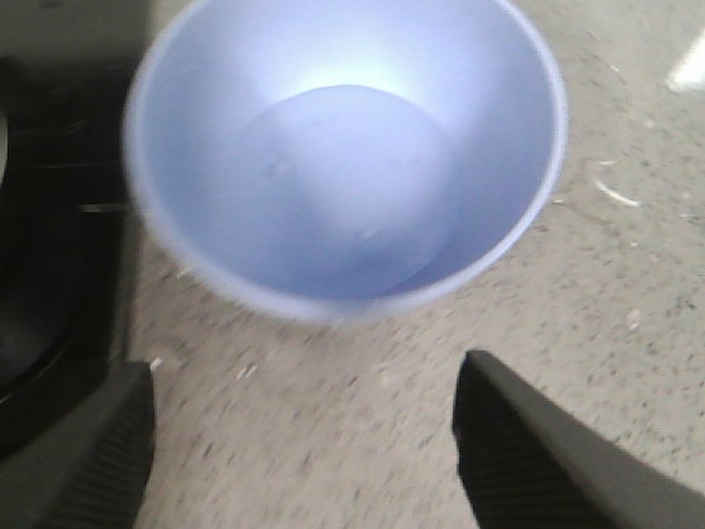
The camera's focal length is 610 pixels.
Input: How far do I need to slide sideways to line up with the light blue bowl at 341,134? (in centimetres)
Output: 1.8 centimetres to the right
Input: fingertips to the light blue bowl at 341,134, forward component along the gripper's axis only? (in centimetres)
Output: 18.5 centimetres
